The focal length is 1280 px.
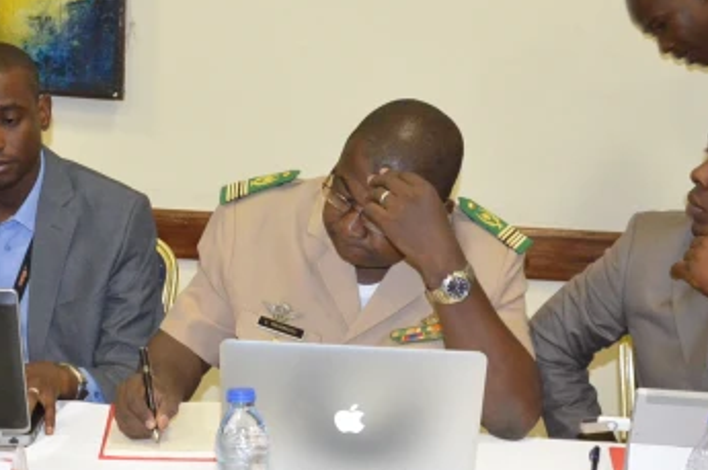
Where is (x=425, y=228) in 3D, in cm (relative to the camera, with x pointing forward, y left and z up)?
(232, -13, 1)

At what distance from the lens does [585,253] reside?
3798 millimetres

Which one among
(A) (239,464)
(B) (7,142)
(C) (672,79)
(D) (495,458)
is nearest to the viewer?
(A) (239,464)

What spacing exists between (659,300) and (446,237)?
1.67 ft

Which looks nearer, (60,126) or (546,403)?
(546,403)

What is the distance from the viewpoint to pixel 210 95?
3815mm

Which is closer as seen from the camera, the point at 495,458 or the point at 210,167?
the point at 495,458

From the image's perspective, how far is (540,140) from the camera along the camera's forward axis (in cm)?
378

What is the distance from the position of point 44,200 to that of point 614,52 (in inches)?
69.5

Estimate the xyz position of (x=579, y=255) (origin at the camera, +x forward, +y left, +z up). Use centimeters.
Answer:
(380, -65, -6)

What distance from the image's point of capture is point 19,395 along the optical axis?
2.03 m

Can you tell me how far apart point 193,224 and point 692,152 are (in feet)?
4.79

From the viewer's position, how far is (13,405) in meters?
2.05

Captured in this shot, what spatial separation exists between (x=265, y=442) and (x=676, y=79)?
2.21 meters

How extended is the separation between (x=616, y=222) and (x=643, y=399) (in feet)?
6.14

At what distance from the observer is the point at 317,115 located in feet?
12.5

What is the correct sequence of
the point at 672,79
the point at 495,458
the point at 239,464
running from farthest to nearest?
the point at 672,79
the point at 495,458
the point at 239,464

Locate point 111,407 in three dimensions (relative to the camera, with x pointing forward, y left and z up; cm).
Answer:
(237, 46, -33)

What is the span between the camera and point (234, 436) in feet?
6.18

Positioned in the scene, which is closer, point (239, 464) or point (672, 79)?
point (239, 464)

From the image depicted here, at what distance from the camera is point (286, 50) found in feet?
12.4

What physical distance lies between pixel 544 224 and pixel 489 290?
137 cm

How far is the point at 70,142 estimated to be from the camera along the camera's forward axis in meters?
3.87
